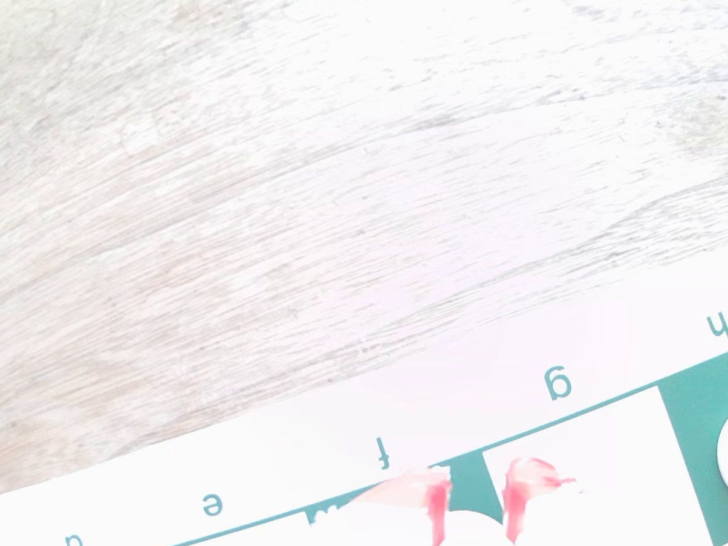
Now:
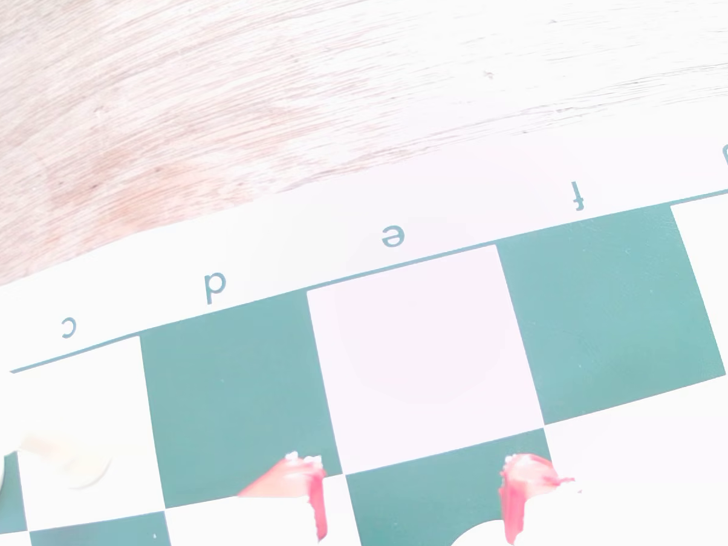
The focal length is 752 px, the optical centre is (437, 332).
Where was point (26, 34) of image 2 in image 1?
out of view
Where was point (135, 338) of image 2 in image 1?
out of view
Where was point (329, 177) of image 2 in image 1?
[152, 440]
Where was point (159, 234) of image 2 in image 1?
[23, 492]
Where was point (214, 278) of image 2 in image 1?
[73, 540]
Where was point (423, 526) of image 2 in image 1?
out of view
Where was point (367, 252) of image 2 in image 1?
[192, 519]
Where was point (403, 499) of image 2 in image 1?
out of view
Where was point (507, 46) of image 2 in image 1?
[312, 274]
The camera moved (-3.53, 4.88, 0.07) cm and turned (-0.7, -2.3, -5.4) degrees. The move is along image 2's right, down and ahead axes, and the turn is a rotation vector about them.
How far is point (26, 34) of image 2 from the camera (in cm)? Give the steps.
Match in image 1: out of view, so can't triangulate
Estimated depth ≈ 17.7 cm
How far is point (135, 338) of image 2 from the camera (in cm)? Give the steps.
Match in image 1: out of view, so can't triangulate
Estimated depth ≈ 14.6 cm
